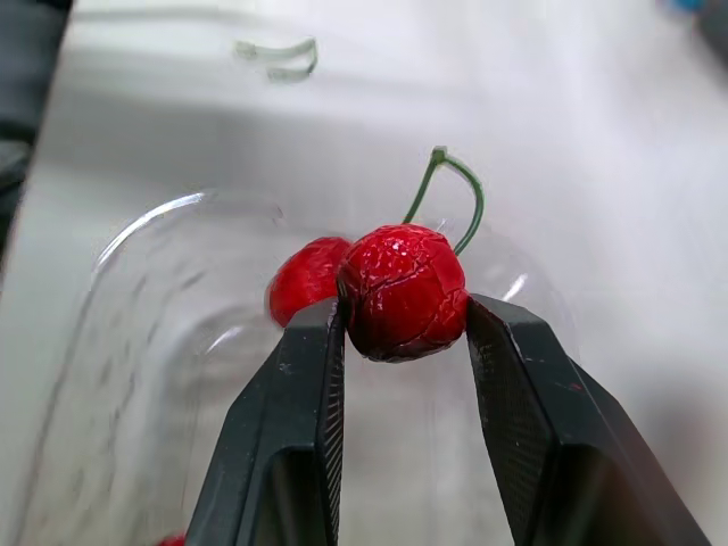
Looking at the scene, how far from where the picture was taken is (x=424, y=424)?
0.205 m

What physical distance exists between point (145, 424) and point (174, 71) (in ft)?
0.634

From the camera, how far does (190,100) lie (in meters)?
0.247

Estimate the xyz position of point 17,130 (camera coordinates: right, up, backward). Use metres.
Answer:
(-0.176, 0.074, -0.221)

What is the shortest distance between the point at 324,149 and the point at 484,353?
0.198m

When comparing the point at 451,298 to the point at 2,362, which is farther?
the point at 2,362

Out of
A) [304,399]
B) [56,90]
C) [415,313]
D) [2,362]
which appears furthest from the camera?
[56,90]

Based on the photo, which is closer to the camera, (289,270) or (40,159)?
(289,270)

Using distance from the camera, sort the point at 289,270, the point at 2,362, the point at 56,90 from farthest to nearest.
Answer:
the point at 56,90
the point at 2,362
the point at 289,270

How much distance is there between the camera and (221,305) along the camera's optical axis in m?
0.207

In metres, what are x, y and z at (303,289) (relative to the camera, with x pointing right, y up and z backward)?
(-0.017, -0.004, -0.117)

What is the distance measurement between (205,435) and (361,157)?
168mm

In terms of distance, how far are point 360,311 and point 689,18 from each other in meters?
0.491

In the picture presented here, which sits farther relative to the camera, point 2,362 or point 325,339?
point 2,362

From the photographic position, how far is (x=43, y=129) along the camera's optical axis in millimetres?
223

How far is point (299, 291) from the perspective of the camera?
0.384 feet

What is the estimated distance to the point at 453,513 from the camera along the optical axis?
0.194m

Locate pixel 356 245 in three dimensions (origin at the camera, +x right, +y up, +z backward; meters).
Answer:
(-0.002, 0.007, -0.101)

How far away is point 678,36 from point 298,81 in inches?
14.46

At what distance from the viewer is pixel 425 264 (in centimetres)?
9.2

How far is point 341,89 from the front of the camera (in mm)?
277

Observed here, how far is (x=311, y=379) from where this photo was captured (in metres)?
0.066

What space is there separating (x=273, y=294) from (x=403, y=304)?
0.050 m
